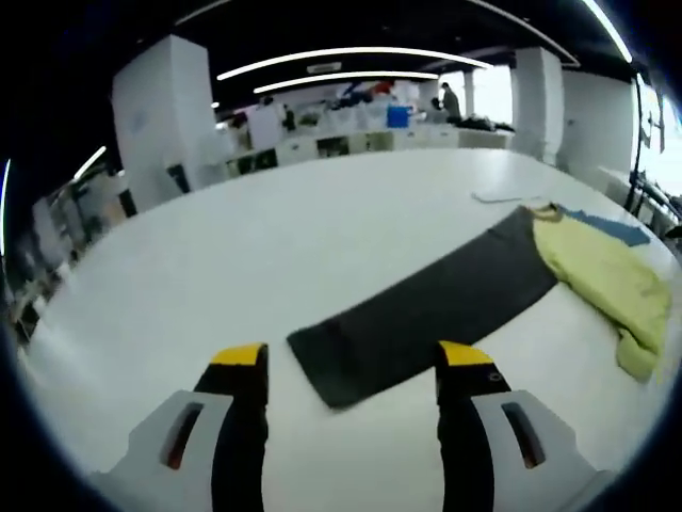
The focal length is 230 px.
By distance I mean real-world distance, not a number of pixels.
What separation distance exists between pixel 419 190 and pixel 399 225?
0.174m

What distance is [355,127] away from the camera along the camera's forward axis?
2023mm

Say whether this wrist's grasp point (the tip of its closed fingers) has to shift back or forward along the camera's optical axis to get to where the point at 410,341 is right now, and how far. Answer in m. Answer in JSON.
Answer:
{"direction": "forward", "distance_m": 0.059}

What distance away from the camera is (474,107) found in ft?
14.036

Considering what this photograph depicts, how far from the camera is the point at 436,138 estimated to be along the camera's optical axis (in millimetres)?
2048

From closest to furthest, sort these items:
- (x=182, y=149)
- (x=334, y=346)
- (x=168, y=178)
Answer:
(x=334, y=346)
(x=168, y=178)
(x=182, y=149)

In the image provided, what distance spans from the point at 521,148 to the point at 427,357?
288.7 cm

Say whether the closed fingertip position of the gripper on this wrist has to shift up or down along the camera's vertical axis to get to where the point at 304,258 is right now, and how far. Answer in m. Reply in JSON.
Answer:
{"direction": "up", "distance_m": 0.040}

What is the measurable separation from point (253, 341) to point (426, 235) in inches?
10.57

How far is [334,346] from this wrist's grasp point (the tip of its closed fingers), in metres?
0.074

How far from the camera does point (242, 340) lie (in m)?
0.199

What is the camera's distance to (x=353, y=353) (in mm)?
181

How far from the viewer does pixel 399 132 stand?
1.992m

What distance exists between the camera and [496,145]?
215.2 centimetres

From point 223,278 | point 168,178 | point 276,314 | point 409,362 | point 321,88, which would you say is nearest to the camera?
point 409,362

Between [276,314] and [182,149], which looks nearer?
[276,314]

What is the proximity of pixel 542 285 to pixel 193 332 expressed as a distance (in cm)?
42.4

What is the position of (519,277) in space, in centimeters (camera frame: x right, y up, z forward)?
(20.9, -3.3, 22.1)

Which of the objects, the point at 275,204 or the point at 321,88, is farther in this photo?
the point at 321,88

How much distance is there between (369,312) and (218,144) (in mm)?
2370

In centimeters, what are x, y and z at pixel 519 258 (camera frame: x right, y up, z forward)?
(23.4, -1.1, 24.8)

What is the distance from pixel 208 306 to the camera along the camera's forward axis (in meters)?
0.242

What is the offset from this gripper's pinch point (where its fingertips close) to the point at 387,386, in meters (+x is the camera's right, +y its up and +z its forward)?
(0.032, -0.055, 0.027)

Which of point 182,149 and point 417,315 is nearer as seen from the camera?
point 417,315

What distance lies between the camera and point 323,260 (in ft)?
0.978

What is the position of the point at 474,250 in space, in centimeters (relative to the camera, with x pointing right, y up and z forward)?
(17.2, 0.1, 27.8)

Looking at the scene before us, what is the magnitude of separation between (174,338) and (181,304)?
63 mm
